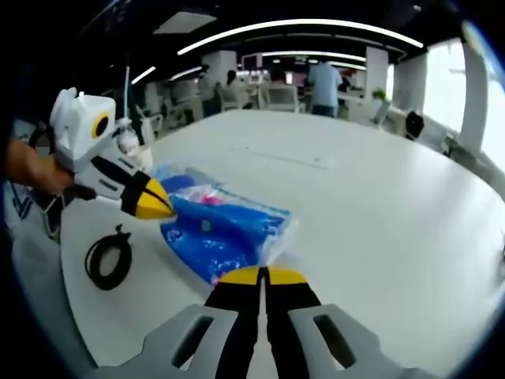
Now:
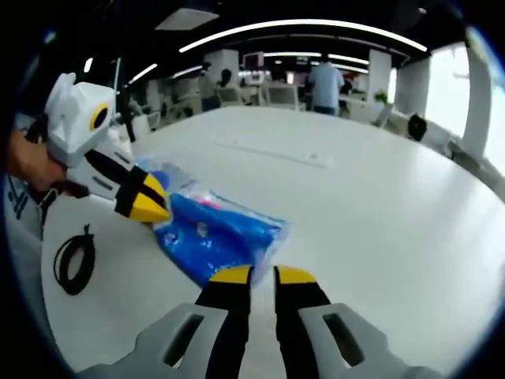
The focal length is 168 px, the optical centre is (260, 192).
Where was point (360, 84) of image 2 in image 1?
[358, 81]
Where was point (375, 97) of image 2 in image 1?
[373, 95]
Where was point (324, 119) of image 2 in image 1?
[324, 121]
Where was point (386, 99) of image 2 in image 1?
[384, 96]
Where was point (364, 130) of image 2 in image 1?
[363, 132]
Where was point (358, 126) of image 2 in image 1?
[358, 128]
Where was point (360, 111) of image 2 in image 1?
[359, 109]
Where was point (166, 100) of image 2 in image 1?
[166, 102]
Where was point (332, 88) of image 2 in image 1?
[331, 87]
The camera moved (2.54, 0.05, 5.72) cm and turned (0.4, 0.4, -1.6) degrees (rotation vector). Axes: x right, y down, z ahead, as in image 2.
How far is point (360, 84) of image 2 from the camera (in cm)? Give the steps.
Match in image 1: (358, 81)
Lens distortion: too large to triangulate
Depth ≈ 353.2 cm
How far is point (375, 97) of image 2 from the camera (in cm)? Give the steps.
Match in image 1: (373, 95)
Lens distortion: too large to triangulate
Depth ≈ 229.2 cm
